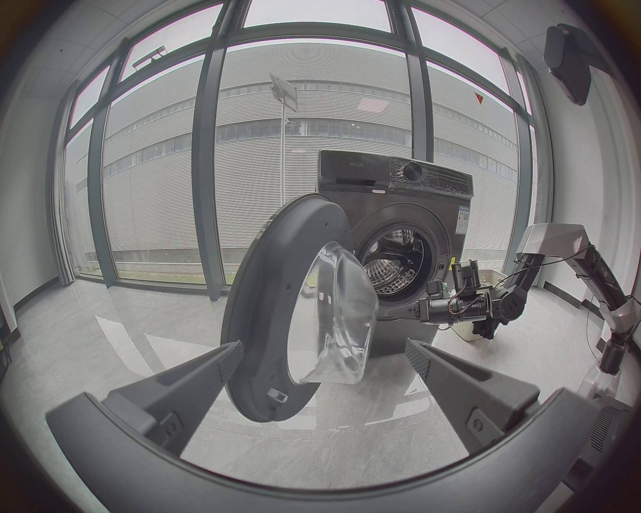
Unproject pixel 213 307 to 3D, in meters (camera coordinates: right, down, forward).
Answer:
(-0.749, 0.356, 1.076)

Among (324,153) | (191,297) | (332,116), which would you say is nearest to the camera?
(324,153)

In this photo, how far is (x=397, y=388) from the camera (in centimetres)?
56.2

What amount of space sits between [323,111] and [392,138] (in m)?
0.504

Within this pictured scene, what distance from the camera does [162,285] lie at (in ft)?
3.935

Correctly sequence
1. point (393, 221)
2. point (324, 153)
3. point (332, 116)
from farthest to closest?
point (332, 116), point (393, 221), point (324, 153)

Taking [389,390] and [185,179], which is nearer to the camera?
[389,390]

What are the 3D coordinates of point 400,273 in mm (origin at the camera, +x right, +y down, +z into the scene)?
(339, 72, 693)

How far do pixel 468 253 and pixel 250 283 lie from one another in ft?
6.163

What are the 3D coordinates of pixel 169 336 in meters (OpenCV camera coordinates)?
(-0.866, 0.458, 0.745)

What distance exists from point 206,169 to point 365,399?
4.887 feet

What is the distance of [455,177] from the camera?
0.482 metres

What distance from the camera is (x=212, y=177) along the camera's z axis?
39.20 inches

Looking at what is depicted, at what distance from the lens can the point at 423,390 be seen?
0.529 meters

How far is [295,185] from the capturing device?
1.081 meters

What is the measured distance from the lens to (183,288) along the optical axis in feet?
3.956

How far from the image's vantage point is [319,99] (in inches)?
35.23

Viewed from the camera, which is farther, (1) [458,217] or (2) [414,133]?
(2) [414,133]

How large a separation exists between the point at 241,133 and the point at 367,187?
101.8 centimetres

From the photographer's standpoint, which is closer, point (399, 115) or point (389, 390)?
point (389, 390)

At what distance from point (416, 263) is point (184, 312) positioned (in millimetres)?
1425

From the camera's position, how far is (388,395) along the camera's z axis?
21.14 inches

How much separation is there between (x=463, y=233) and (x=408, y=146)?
842 mm
